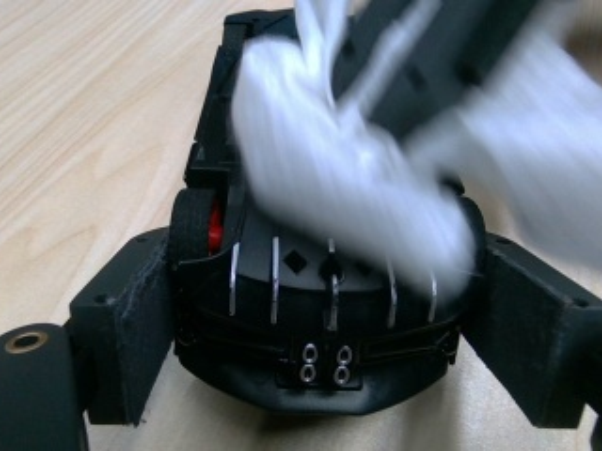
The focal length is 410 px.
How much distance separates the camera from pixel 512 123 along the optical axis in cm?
7.3

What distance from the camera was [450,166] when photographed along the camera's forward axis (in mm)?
79

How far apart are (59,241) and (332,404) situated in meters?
0.109

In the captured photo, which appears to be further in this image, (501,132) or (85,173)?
(85,173)

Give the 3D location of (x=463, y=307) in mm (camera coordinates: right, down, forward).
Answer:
(31, 16, 79)

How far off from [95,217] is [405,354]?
0.114m

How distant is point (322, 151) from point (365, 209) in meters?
0.012

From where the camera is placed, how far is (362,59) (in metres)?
0.083

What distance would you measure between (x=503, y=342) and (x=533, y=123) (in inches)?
1.53

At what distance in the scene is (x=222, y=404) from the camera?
0.349ft

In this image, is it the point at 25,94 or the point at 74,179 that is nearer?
the point at 74,179

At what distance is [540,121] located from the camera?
71 mm

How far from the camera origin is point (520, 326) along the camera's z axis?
2.76 inches

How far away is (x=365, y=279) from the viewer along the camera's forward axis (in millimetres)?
74

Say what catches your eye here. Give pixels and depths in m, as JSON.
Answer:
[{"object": "black computer mouse", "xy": [324, 329], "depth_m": 0.074}]

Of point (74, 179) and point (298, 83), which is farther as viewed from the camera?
point (74, 179)

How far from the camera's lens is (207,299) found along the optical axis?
76mm

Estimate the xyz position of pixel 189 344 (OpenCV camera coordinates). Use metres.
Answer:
(-0.023, 0.025, 0.083)
